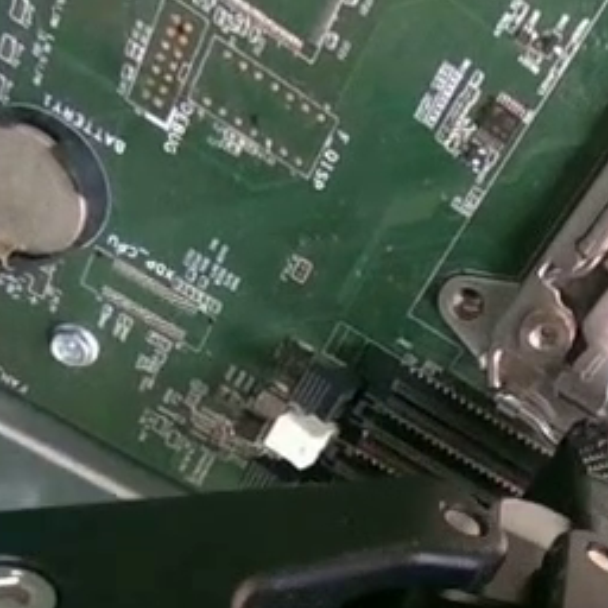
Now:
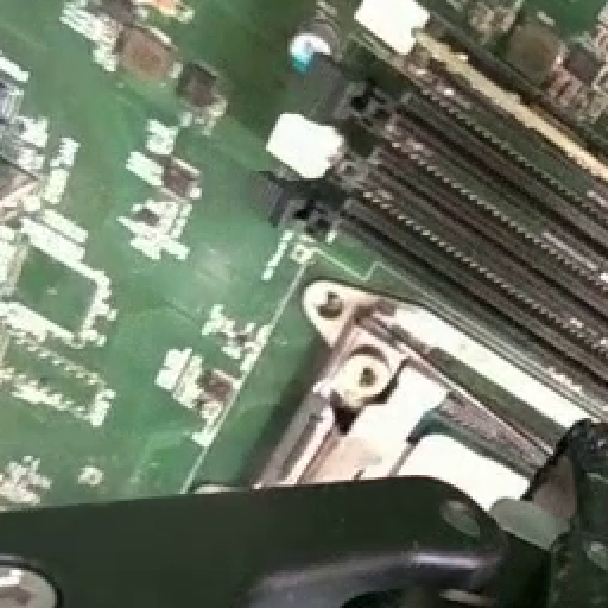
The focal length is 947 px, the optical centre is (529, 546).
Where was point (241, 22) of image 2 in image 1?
out of view
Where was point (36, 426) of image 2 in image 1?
[234, 191]
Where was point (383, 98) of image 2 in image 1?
out of view
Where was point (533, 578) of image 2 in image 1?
on the gripper
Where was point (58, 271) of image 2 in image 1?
out of view
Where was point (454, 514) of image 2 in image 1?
on the gripper
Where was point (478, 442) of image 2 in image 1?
out of view
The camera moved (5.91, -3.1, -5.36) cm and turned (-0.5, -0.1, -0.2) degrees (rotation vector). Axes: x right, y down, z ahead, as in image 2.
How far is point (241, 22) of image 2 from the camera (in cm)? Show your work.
Same point in image 1: out of view, so can't triangulate
Depth ≈ 15.0 cm
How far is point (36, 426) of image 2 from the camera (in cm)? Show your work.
Same point in image 1: (234, 191)
Lens distortion: small
Corrected for the turn = (234, 191) rotated by (0.5, 0.1, 0.2) degrees = (236, 181)
Shift in y = 181 - 426 = -245 px
Pixels from centre = 181 - 546 = -365 px
Depth = (focal length × move down - pixels from centre × move ahead) / shift = (947 × (-3.1) - (-365) × (-5.36)) / (-245) = (-2935.7 - 1956.4) / (-245) = -4892.1 / (-245) = 20.0 cm
